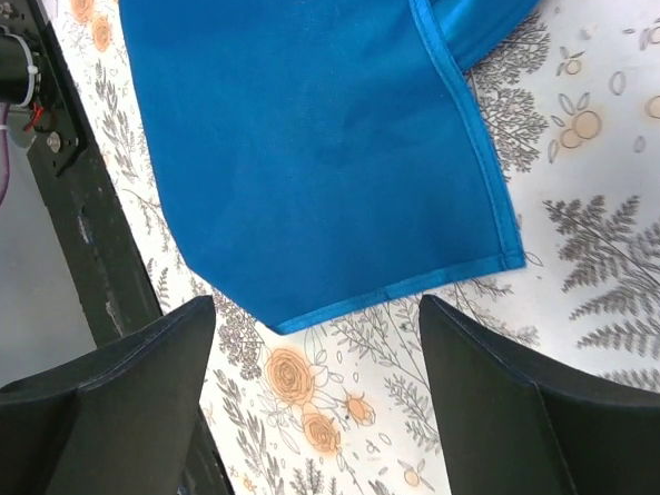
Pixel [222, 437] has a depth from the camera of 346 millimetres.
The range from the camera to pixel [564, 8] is 180 millimetres.
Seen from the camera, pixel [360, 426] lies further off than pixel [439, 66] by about 79 millimetres.
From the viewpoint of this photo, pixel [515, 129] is 197 millimetres away.
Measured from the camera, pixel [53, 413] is 60 millimetres away.
